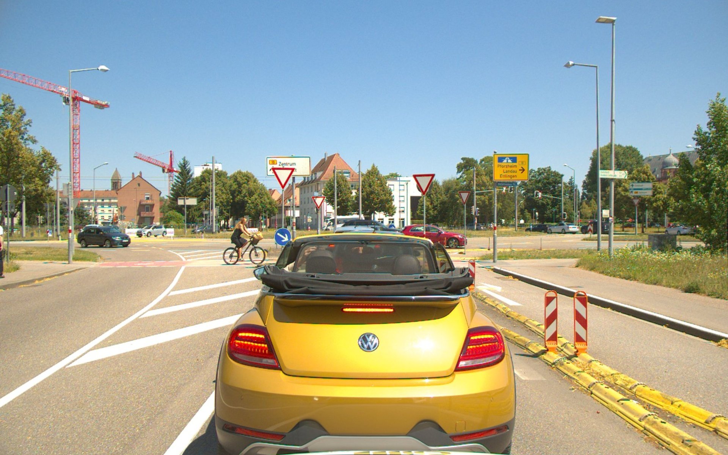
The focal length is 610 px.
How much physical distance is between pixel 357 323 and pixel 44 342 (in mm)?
6734

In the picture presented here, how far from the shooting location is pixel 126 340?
839 centimetres

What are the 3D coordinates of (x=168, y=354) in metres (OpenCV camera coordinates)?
(-2.42, 1.49, 7.36)

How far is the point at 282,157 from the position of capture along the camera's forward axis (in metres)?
25.4

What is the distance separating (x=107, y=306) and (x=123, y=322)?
268 cm

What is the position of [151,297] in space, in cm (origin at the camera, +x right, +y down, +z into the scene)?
(-493, 157, 1378)

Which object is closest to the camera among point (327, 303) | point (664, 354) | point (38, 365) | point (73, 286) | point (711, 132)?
point (327, 303)

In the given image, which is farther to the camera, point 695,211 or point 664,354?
point 695,211

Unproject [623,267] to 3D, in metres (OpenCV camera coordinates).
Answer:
(7.07, 1.17, 17.08)

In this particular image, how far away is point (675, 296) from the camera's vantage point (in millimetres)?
12313

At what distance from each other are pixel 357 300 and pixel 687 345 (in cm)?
642

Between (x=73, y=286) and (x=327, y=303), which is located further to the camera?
(x=73, y=286)

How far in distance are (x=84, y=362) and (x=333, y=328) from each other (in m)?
4.86

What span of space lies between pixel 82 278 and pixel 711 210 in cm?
2285

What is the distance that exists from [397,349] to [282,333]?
636 millimetres

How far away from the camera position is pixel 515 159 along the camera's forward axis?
25.8 meters

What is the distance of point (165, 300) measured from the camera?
12.9 meters

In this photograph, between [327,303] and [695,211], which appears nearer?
[327,303]

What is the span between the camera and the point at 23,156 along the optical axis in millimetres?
34388

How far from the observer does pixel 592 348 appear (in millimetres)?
7705

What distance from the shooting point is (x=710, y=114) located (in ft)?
79.6

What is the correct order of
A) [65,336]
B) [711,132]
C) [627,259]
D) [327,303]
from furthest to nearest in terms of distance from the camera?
[711,132] → [627,259] → [65,336] → [327,303]

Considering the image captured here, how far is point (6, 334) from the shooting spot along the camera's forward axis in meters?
9.08
